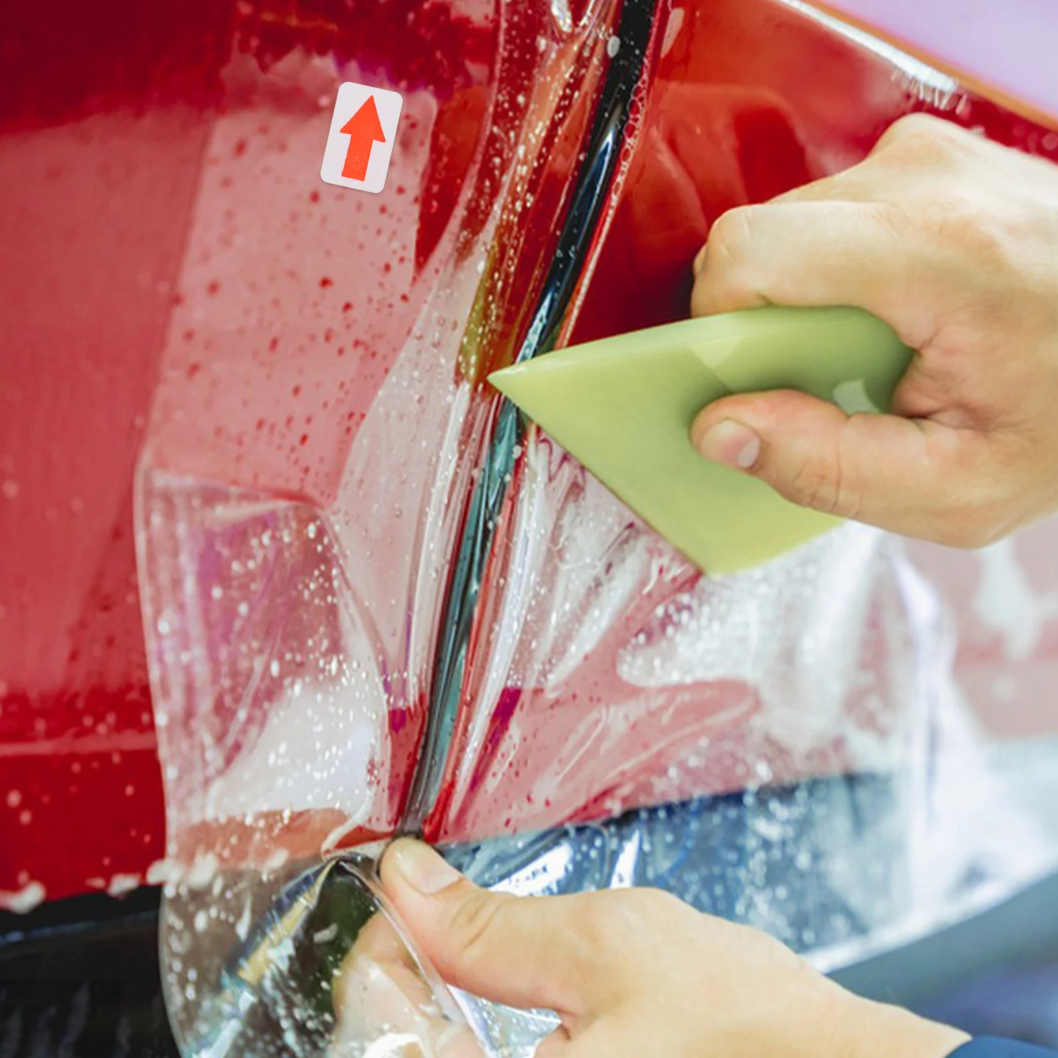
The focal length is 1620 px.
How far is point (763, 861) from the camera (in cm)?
43.4
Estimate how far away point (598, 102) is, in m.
0.36
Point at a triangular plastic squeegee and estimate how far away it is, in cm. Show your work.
Location: (668, 396)
Edges: (557, 440), (902, 373)
Size in the image = sqrt((902 - 557)**2 + (440 - 373)**2) = 351 px
Physical size ~ 7.6 cm
Depth = focal length * physical size / size in the image = 1620 * 7.6 / 351 = 35.1 cm
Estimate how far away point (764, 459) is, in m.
0.35
